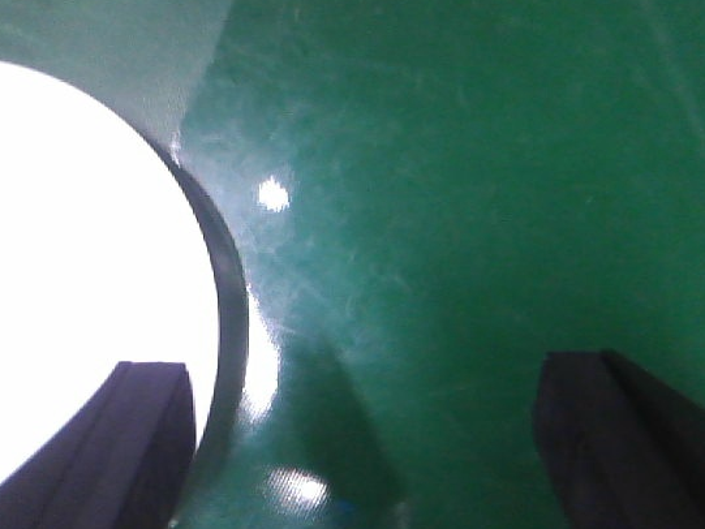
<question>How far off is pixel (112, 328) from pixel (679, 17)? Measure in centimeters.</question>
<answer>They're about 22.7 centimeters apart.</answer>
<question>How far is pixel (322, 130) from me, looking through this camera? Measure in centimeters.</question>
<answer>The depth is 23.2 centimeters.</answer>
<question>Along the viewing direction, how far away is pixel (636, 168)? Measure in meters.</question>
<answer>Around 0.226 meters.</answer>
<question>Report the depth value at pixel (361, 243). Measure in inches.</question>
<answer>The depth is 8.9 inches.</answer>
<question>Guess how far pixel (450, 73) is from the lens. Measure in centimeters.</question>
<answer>Looks like 23.3 centimeters.</answer>
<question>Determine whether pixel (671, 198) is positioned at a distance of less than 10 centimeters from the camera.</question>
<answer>no</answer>
